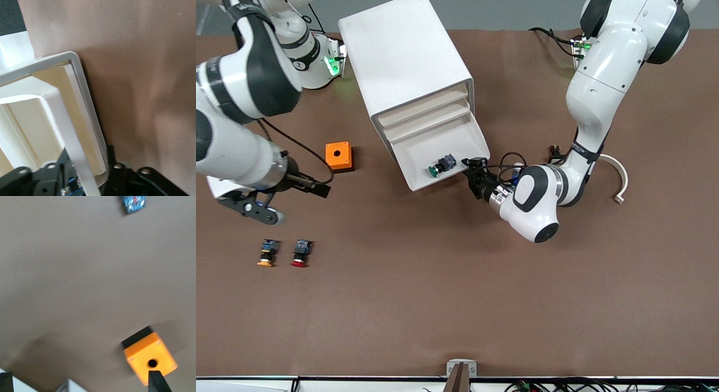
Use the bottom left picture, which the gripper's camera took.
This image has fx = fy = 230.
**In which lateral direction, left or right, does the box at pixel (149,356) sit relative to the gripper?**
Right

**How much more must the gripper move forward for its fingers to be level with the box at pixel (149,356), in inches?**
Approximately 10.4 in

